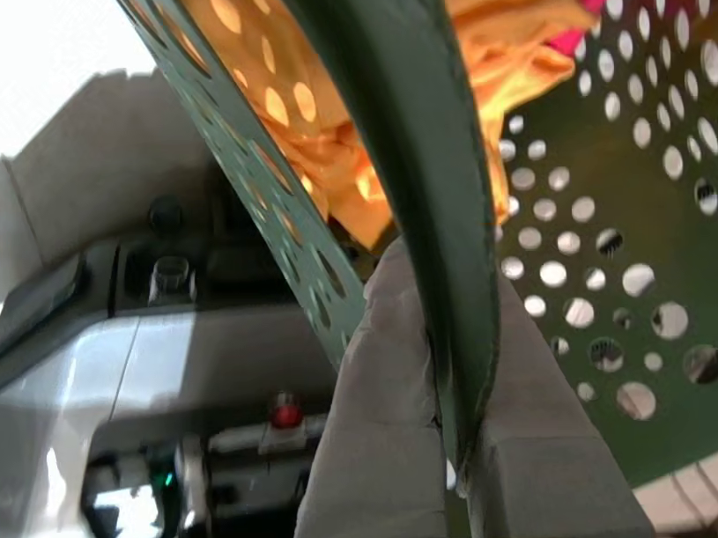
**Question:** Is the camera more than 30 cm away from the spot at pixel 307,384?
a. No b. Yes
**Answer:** b

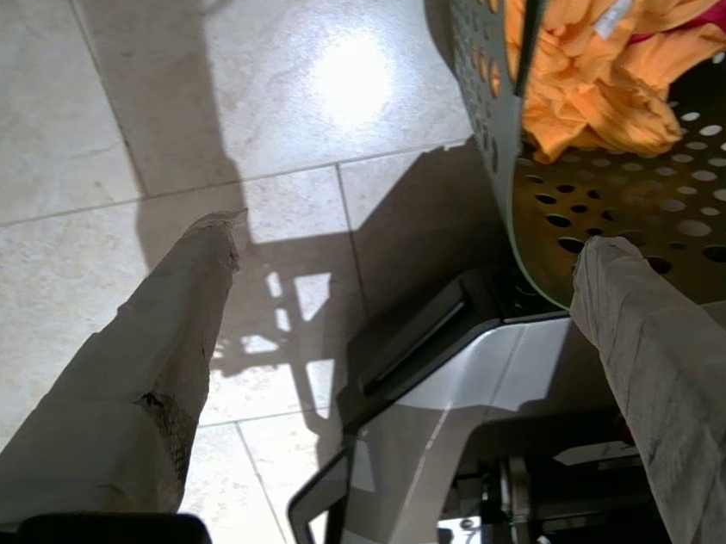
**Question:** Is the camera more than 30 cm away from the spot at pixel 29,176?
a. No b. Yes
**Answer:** b

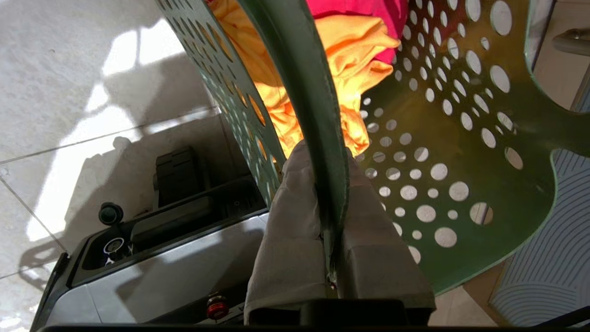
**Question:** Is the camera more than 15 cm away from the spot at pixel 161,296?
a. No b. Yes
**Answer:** b

